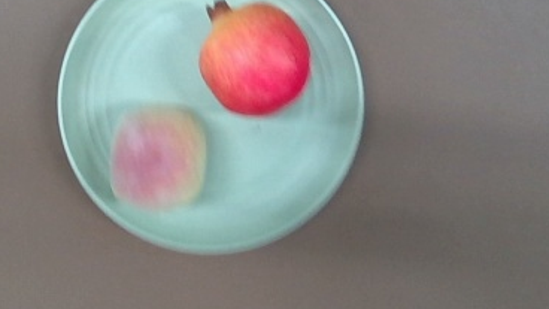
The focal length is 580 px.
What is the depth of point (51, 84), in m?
0.448
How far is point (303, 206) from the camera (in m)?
0.451
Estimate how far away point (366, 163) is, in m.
0.463
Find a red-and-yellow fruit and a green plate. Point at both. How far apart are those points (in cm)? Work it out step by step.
Red-and-yellow fruit: pixel (254, 54), depth ≈ 37.1 cm
Green plate: pixel (278, 166), depth ≈ 45.5 cm
Gap across the image ≈ 8.2 cm
Depth gap = 45.5 − 37.1 = 8.4 cm
Straight-line distance = √(gap across the image² + depth gap²) = √(8.2² + 8.4²) = 11.7 cm
